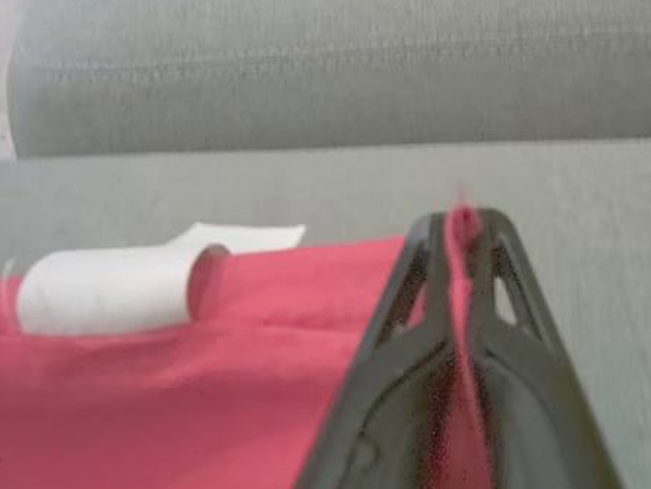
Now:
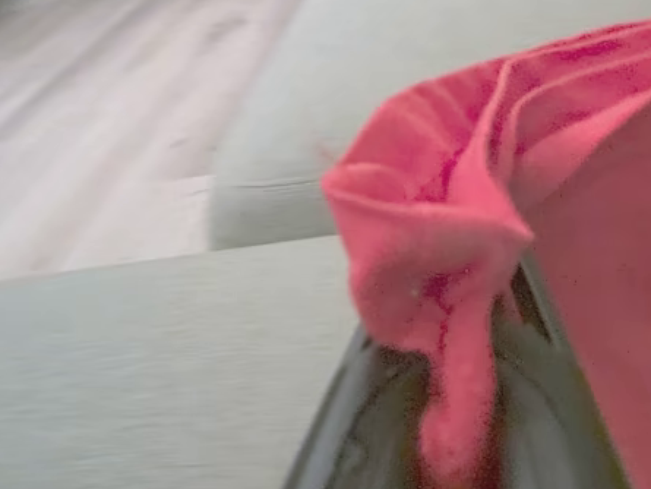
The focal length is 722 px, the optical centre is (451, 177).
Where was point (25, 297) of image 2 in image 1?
out of view
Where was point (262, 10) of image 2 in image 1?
out of view
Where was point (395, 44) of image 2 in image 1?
out of view
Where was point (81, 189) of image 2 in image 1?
out of view
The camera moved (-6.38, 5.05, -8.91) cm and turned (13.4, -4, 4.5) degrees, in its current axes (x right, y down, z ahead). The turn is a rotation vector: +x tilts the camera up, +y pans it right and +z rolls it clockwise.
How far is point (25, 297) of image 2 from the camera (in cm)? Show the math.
In image 1: out of view, so can't triangulate
Depth by eye ≈ 40.7 cm
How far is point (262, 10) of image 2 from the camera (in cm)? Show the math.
In image 1: out of view, so can't triangulate
Depth by eye ≈ 204.4 cm
